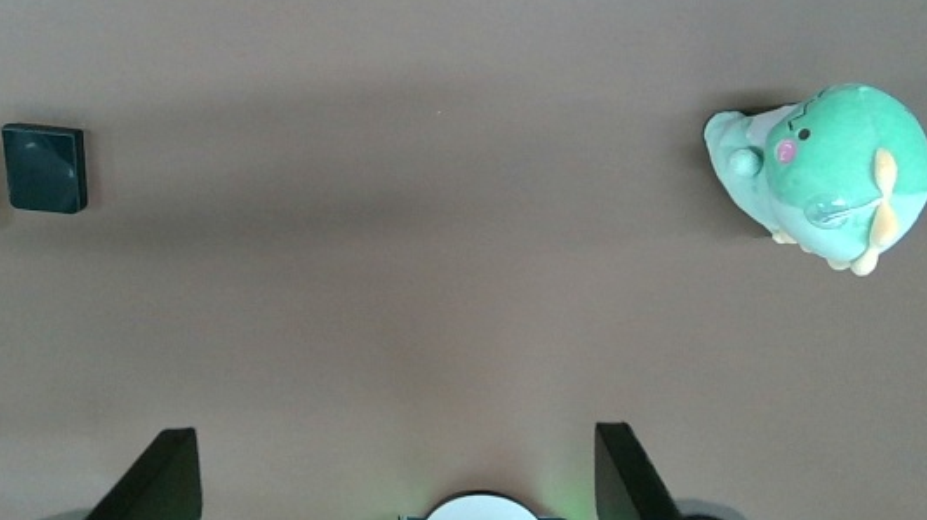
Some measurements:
Q: Relative to my fingertips, how far to the side is the toy near <830, 171>? Use a full sentence.
A: Measured left/right from the fingertips, the toy near <830, 171> sits 10.7in to the right.
Q: Camera-to-toy near <830, 171> range? Use a full sentence.
A: In this image, the depth of the toy near <830, 171> is roughly 17.5in.
Q: What is the vertical displacement of the toy near <830, 171> from the gripper axis in the gripper frame? Use a full sentence.
A: The end-effector-frame vertical offset from the gripper line to the toy near <830, 171> comes out to 1.6in up.
